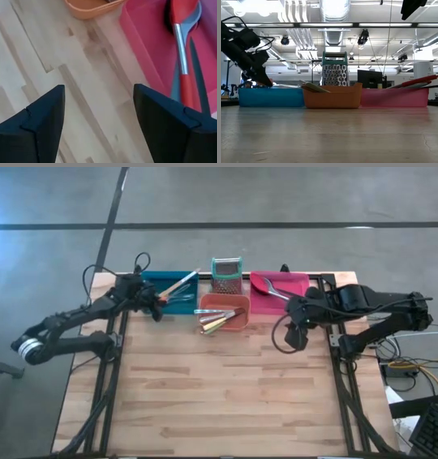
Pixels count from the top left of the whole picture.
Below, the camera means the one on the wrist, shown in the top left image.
Input: How far left or right of the fingertips is the red spoon at (x=185, y=13) in cm? Just the number. Use signs: + is right.
Output: +18.8
Input: Forward gap along the approach axis between gripper tips and the red spoon at (x=185, y=13) in cm? Just the number.
Output: 27.8
